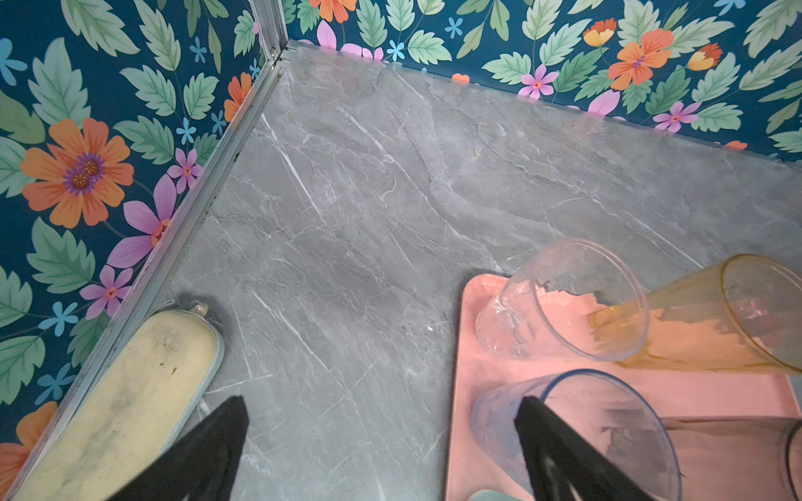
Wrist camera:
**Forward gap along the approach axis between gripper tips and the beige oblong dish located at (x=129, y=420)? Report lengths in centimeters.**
~8.1 centimeters.

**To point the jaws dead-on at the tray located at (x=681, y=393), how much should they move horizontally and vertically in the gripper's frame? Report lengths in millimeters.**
328 millimeters right, 186 millimeters down.

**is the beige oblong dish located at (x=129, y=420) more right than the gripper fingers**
No.

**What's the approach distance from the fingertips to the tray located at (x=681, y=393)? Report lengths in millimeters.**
~150 millimeters.

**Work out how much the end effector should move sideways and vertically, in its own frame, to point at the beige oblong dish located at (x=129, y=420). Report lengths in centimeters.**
20.6 centimeters left, 12.5 centimeters down.

